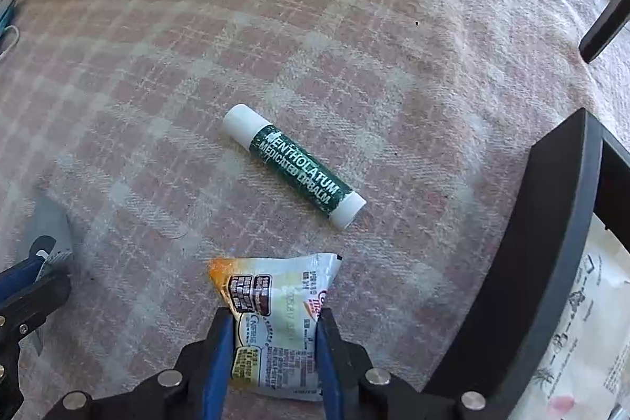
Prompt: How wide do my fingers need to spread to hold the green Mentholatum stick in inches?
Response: About 0.6 in

